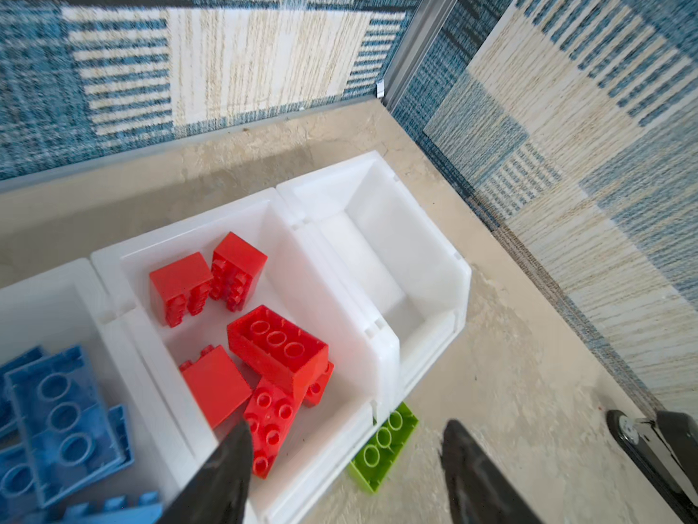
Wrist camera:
1. how far forward along the gripper's pointing direction is the empty bin located at column 427, row 271 relative to the finger tips
[cm] Digits only.
21.1
2. Give me the side offset to the empty bin located at column 427, row 271, measured from the fingertips. [cm]
8.3 to the right
